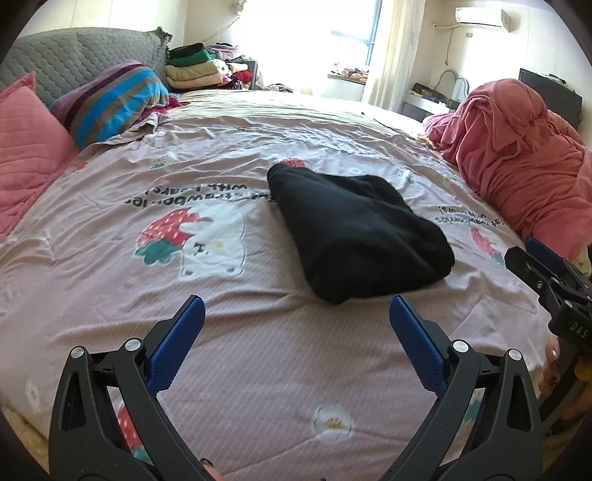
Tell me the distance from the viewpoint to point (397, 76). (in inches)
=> I'd say 86.2 in.
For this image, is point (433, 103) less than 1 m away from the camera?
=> no
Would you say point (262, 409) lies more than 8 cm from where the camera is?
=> yes
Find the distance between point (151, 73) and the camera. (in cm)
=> Point (151, 73) sits about 65.4 cm away.
